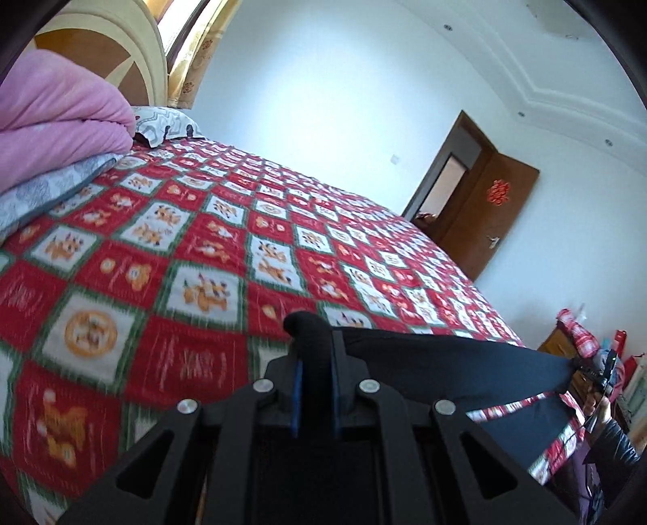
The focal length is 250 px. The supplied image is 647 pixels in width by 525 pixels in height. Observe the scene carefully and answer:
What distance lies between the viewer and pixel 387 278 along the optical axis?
0.599m

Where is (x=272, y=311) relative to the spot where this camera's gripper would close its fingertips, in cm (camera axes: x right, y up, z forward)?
(-5.0, -0.6, 15.1)

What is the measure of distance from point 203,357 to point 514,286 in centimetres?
285.6

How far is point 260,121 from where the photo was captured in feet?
5.978

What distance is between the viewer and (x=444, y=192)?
4.276 m

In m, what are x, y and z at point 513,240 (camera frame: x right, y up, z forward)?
(2.207, 0.392, 2.095)

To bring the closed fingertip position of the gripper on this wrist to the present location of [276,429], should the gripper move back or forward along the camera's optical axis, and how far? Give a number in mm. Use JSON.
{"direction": "back", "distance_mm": 69}

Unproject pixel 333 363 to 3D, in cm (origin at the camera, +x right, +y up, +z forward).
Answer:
(0.7, -3.4, 9.3)

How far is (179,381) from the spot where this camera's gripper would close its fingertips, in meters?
0.119

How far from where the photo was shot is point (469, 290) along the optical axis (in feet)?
3.097

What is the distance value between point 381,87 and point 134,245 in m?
2.504

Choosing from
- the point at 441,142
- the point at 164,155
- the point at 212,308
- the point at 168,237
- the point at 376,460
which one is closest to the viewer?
the point at 376,460

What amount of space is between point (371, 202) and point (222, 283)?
151.0cm

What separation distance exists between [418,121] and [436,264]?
6.387 feet

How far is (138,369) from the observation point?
0.144 metres

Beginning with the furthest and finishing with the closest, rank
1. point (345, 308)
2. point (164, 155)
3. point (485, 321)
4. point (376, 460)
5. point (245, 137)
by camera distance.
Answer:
point (245, 137) → point (485, 321) → point (164, 155) → point (345, 308) → point (376, 460)

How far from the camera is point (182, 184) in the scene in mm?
446

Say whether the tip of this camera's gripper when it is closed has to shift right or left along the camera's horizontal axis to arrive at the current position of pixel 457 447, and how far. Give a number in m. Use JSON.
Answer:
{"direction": "right", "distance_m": 0.038}

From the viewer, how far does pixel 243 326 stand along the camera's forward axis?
0.240 meters

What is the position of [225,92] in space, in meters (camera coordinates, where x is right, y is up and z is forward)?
(-0.776, 1.573, 1.580)

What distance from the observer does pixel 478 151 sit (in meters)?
3.043

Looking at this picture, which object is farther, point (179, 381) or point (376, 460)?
point (179, 381)

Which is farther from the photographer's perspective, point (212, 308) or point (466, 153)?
point (466, 153)

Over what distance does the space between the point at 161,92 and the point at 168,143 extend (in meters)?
0.678

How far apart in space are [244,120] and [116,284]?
7.018 ft

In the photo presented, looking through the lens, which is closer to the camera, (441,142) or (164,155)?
(164,155)

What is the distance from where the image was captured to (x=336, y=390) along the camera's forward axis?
0.247 ft
